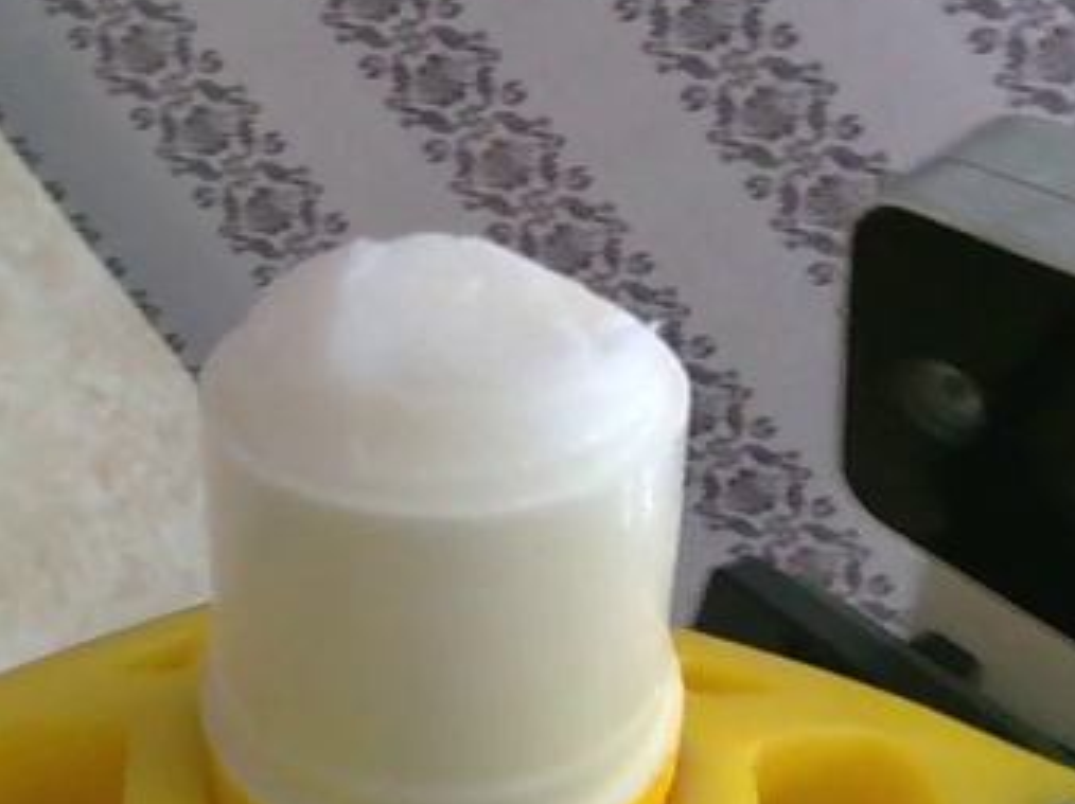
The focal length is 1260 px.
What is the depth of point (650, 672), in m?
0.064
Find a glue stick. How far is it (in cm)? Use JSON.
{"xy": [440, 430], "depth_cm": 5.7}
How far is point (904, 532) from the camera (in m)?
0.137
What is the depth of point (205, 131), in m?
0.740
